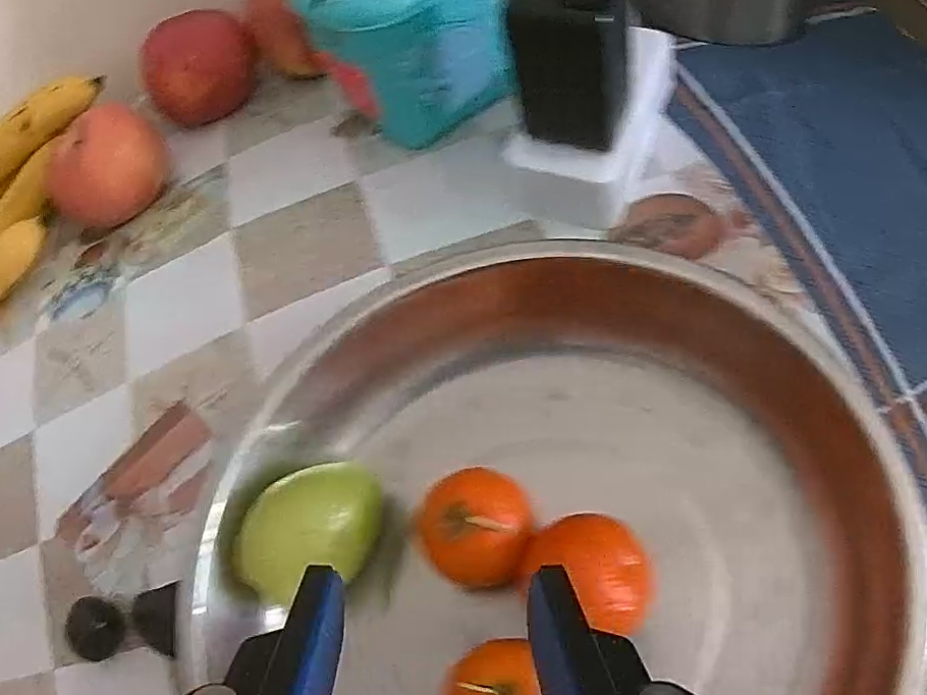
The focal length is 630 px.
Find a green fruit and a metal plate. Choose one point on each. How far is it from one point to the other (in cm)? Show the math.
Green fruit: pixel (317, 516), depth ≈ 19.1 cm
Metal plate: pixel (628, 382), depth ≈ 21.5 cm
Offset in the image plane ≈ 11.4 cm
Depth offset = 21.5 − 19.1 = 2.4 cm
Distance = √(offset in the image plane² + depth offset²) = √(11.4² + 2.4²) = 11.6 cm
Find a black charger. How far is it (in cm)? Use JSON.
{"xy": [565, 10], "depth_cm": 17.0}
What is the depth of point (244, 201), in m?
0.301
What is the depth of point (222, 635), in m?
0.192
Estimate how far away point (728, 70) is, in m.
0.268
